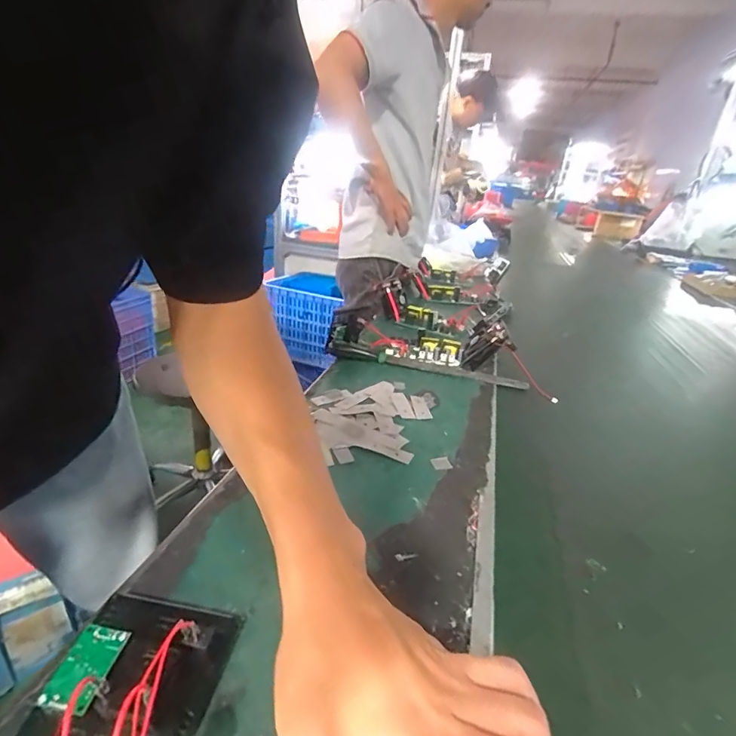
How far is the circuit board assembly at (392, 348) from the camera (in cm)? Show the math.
Opposite edges: (328, 334), (462, 355)
Actual span ≈ 25.9 cm
Apparent span = √((462 - 328)² + (355 - 334)²) = 136 px
Focal length ≈ 430 px
Distance = focal length · actual span / apparent span = 430 · 25.9 / 136 = 81.9 cm
